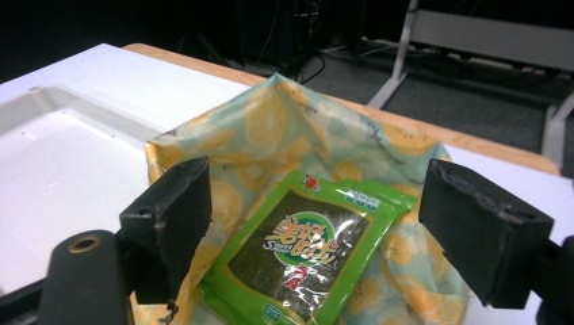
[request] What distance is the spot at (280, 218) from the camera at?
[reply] 25.2cm
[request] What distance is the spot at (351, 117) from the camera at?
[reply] 22.2cm
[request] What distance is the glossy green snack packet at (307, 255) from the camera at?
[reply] 22.2cm
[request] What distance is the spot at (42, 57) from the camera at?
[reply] 101.9cm
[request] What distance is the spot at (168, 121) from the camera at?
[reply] 40.8cm
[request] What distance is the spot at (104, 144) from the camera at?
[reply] 37.4cm
